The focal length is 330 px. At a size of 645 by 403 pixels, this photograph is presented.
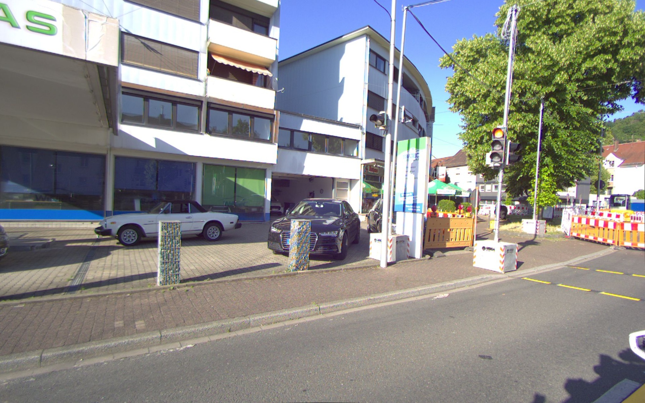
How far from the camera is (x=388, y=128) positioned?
7347 mm

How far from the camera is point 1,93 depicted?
9.40m

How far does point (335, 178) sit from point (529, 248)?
12456 mm

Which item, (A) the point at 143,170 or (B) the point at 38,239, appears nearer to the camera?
(B) the point at 38,239

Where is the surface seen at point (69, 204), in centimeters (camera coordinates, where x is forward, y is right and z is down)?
(1368, -1058, 0)

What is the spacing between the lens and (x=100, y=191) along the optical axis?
47.1ft

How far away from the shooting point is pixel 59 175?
44.4ft

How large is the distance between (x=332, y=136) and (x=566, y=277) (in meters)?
17.8

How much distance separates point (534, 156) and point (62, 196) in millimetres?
21116

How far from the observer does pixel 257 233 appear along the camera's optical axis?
1217cm

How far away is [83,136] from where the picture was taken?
13305mm

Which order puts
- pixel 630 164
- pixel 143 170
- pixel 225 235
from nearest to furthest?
pixel 225 235, pixel 143 170, pixel 630 164

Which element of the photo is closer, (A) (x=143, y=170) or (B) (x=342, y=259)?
(B) (x=342, y=259)

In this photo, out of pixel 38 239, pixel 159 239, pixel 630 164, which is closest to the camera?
pixel 159 239

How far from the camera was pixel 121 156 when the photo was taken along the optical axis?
14.6m

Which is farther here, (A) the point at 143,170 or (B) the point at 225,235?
(A) the point at 143,170

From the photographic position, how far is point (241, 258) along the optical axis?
7548mm

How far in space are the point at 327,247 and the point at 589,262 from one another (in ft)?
24.0

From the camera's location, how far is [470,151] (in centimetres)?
1645

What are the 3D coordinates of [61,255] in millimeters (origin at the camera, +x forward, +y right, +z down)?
(7461, -5940, 1126)

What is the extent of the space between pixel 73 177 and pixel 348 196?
14.6 m

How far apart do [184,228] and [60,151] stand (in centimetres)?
794

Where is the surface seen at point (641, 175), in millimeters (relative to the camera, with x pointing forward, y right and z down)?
(69064, 66164, -5705)
